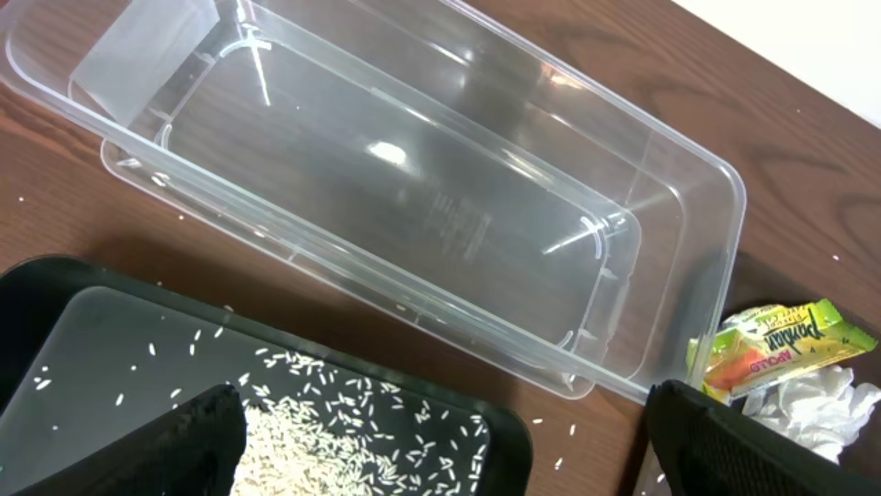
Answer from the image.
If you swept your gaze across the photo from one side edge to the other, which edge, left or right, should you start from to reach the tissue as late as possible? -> left
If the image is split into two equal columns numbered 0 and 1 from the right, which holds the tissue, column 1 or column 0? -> column 0
